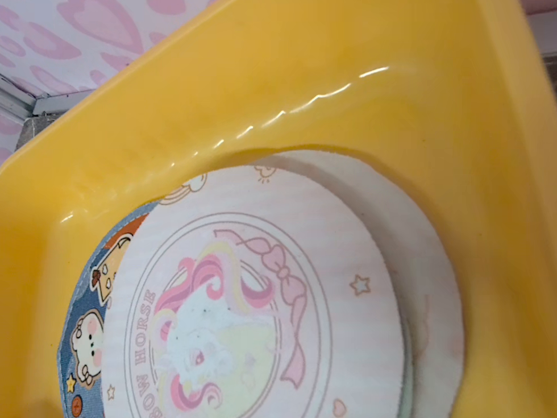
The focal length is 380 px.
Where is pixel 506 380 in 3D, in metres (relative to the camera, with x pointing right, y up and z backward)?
(0.078, -0.057, -0.144)

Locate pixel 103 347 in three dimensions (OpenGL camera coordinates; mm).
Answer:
(-112, -83, -222)

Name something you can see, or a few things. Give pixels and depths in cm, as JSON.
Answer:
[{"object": "blue coaster", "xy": [85, 336], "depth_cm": 25.2}, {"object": "pale pink rainbow-horse coaster", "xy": [254, 362], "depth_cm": 17.1}]

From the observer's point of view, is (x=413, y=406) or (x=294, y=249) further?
(x=294, y=249)

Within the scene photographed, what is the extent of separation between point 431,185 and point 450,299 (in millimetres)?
48

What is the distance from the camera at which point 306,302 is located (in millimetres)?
171

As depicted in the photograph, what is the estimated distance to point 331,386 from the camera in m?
0.155

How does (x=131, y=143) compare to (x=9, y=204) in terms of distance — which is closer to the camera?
(x=131, y=143)

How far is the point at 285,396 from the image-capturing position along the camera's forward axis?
16.0 centimetres

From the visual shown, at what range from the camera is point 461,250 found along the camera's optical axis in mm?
167

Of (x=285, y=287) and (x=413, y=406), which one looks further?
(x=285, y=287)

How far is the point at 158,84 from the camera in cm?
21.8

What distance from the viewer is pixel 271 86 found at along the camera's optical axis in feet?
0.719

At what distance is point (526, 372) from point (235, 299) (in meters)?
0.113

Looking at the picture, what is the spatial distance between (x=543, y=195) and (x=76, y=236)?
31.2cm

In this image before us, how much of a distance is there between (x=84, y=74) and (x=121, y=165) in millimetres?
187

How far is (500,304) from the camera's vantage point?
0.501 ft

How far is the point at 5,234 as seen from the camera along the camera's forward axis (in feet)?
0.931
